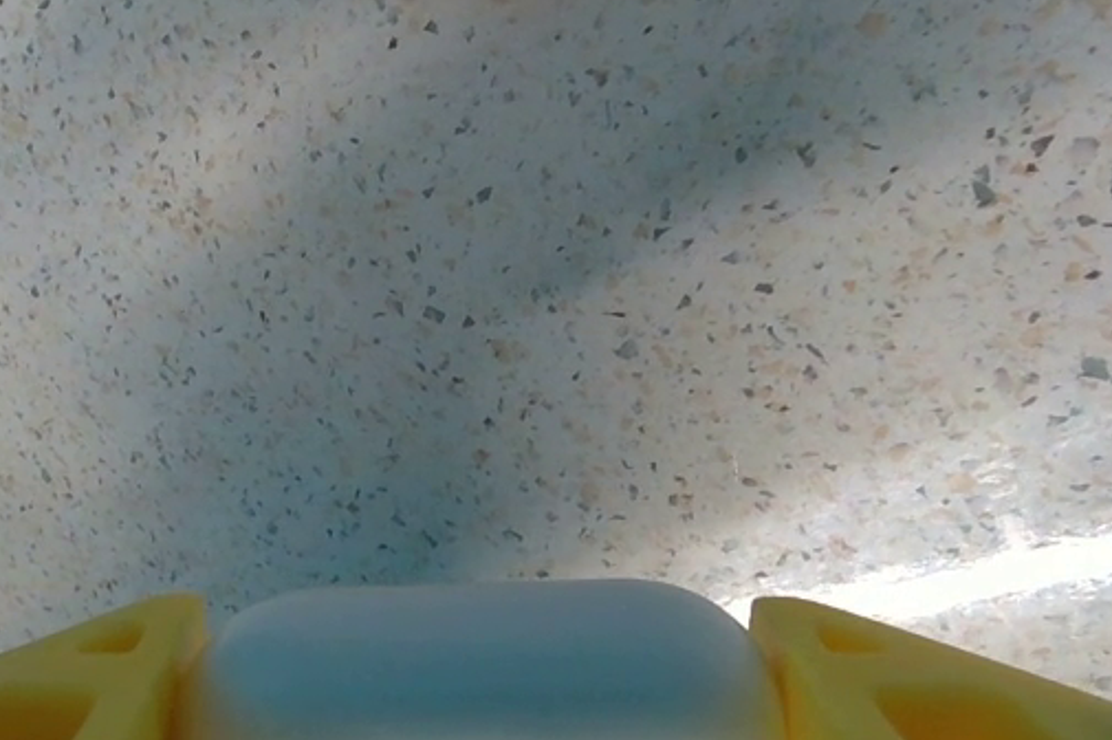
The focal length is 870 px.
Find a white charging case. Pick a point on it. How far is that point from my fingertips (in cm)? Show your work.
Where the fingertips would meet: at (482, 646), depth ≈ 9.3 cm
White charging case: at (538, 712), depth ≈ 6.9 cm
Forward = object depth - fingertip depth = 6.9 - 9.3 = -2.4 cm
Right of the fingertips ≈ 0.4 cm
Down from the fingertips ≈ -0.4 cm
Total distance = sqrt(forward^2 + right^2 + down^2) = sqrt((-2.4)^2 + 0.4^2 + (-0.4)^2) = 2.5 cm
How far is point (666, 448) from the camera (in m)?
0.163
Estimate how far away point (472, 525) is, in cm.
19.1
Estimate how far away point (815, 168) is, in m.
0.134
